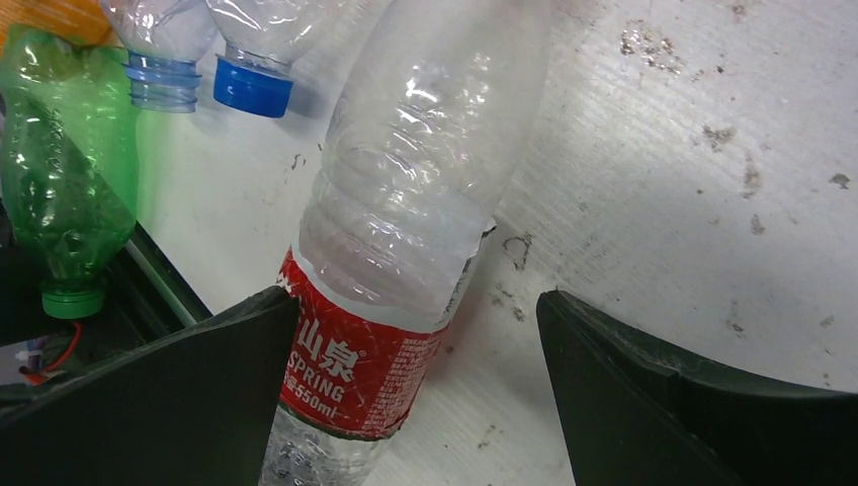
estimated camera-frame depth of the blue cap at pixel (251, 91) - 175 mm
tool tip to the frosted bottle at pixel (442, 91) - 66 mm
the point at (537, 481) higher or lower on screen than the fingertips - lower
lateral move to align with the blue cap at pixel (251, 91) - 67 mm to the left
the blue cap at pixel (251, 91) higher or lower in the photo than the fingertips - higher
